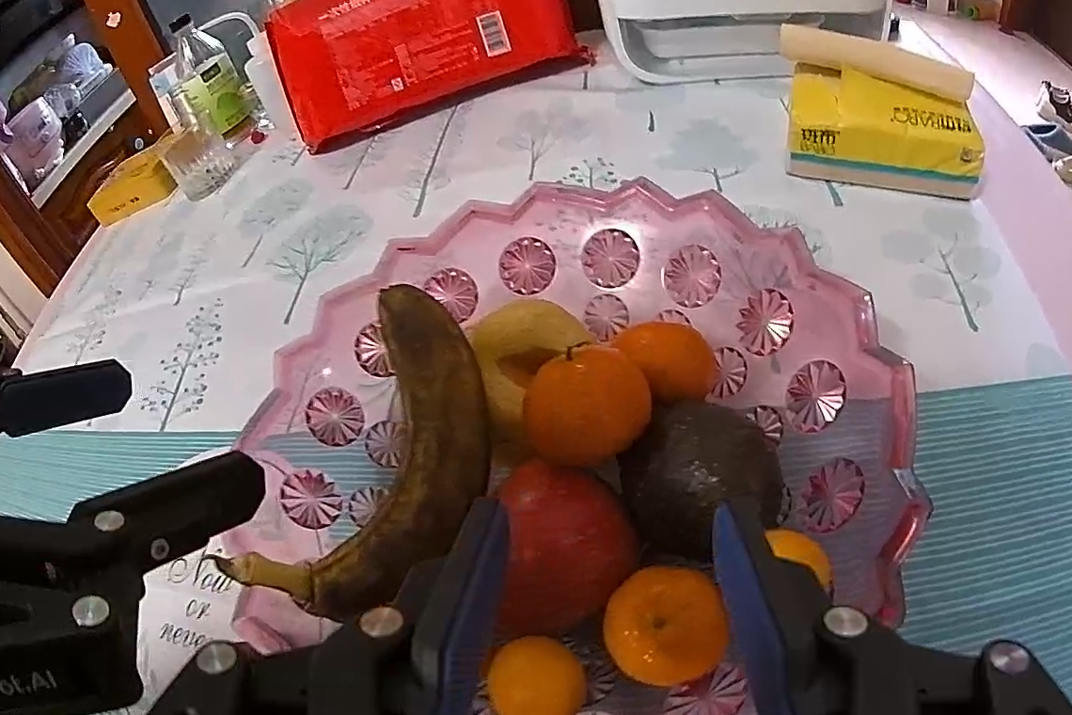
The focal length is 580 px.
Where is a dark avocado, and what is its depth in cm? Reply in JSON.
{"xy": [700, 454], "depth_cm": 18.7}
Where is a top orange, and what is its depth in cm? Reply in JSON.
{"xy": [585, 399], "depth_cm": 18.6}
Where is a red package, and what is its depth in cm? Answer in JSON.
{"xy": [459, 13], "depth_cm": 44.2}
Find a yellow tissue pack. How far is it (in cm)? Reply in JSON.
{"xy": [861, 128], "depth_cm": 31.5}
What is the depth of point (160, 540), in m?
0.088
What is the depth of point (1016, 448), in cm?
22.7
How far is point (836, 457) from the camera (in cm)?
19.8
